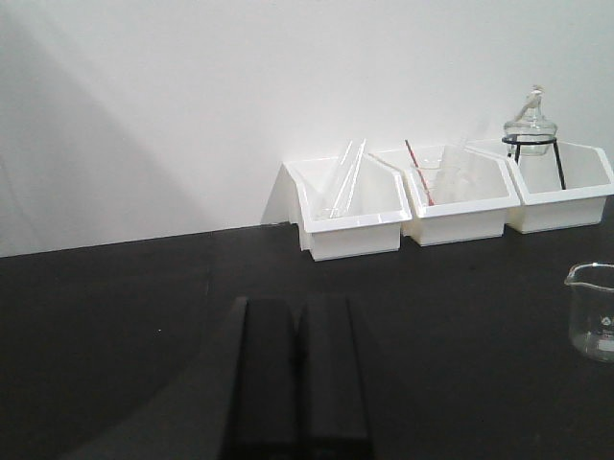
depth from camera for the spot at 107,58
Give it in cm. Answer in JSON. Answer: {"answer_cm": 76.4}
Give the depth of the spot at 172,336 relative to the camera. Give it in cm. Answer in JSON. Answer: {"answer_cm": 52.2}
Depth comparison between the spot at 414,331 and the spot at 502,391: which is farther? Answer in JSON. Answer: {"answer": "spot at 414,331"}
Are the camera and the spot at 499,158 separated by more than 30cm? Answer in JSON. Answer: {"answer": true}
